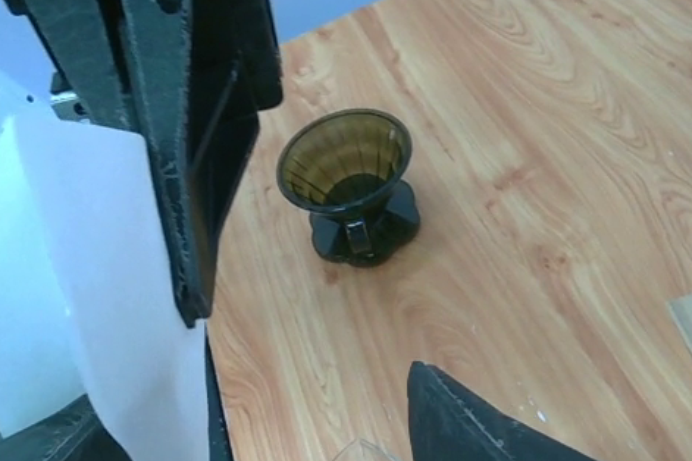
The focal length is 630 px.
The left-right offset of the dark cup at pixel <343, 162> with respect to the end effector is 5.5 cm right.
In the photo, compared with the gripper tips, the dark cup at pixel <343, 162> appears higher.
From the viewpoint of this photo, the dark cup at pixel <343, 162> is 52.8 cm away.
